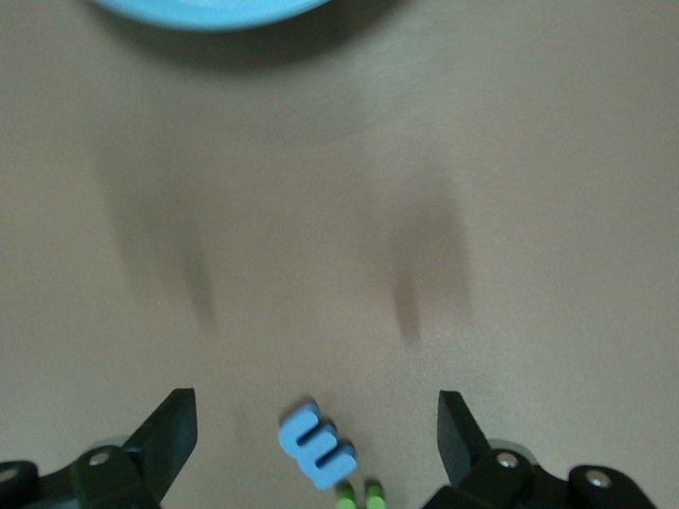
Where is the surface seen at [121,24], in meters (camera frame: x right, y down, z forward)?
(-0.097, -0.103, 0.179)

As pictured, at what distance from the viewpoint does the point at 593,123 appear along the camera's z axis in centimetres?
16.8

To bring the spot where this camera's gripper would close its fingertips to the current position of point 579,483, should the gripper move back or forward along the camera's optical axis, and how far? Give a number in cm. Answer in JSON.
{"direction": "back", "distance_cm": 6.9}

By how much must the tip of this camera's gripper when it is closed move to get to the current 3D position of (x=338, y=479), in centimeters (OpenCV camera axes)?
(0.8, 4.5, 3.5)

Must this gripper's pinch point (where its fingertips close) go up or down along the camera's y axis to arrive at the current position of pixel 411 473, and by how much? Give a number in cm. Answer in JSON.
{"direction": "down", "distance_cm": 4.0}

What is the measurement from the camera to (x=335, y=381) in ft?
0.633

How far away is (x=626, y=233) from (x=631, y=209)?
1.0cm

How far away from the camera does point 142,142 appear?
186mm

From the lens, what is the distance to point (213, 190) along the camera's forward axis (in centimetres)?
18.6

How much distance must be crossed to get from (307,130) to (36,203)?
13.5cm

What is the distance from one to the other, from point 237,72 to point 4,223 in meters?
0.136

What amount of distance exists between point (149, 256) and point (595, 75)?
0.688ft

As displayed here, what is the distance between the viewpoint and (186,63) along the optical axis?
0.178 m

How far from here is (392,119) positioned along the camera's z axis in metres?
0.175

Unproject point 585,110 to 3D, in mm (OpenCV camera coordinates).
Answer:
(100, -61, 168)

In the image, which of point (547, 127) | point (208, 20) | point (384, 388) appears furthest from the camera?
point (384, 388)

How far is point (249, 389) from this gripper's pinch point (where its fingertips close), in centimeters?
4.8

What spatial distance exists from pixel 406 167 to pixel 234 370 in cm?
12.4

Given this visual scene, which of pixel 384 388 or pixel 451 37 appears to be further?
pixel 384 388

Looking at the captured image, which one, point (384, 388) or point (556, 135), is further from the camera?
point (384, 388)

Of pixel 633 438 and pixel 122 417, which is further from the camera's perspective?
pixel 122 417

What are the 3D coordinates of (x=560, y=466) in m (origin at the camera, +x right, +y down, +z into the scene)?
(0.101, 0.096, 0.188)

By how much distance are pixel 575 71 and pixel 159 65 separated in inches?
6.95

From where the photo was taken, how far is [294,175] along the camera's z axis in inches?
7.16

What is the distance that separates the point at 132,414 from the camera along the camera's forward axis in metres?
0.205

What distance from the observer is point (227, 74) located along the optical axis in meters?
0.178

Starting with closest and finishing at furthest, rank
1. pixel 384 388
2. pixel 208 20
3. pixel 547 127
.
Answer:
pixel 208 20 < pixel 547 127 < pixel 384 388
